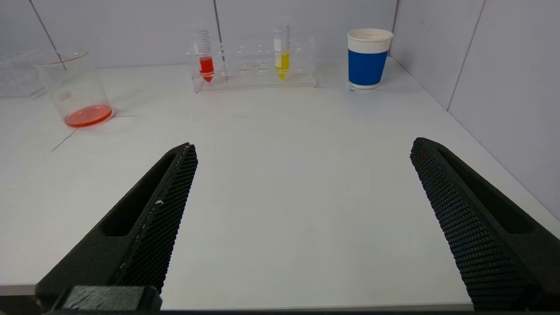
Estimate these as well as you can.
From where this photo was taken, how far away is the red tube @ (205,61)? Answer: Somewhere near 53.5 centimetres.
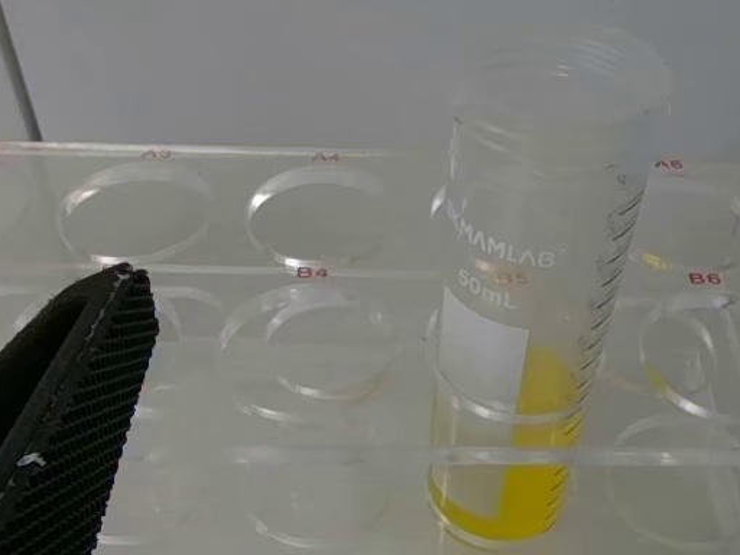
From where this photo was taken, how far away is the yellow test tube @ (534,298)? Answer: Somewhere near 13.6 centimetres.
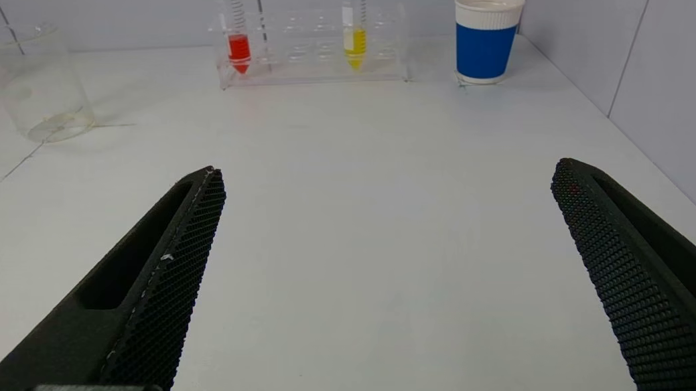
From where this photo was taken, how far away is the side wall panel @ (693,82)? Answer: Somewhere near 33.0 centimetres.
